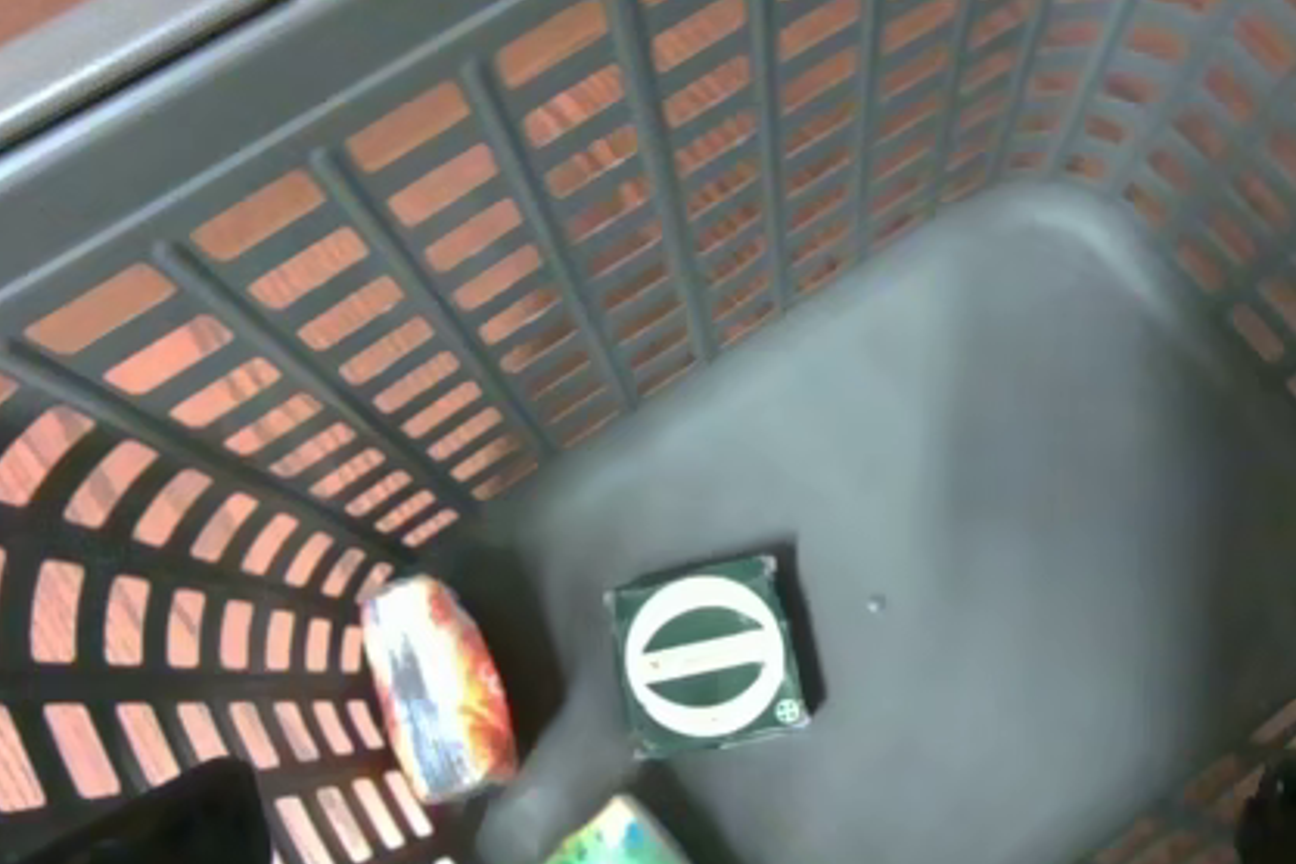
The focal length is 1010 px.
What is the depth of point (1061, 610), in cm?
38.9
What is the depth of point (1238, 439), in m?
0.405
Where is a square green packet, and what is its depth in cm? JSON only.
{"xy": [707, 654], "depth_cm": 36.2}
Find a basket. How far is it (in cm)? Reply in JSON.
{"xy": [1210, 197], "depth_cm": 38.2}
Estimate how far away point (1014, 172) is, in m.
0.421
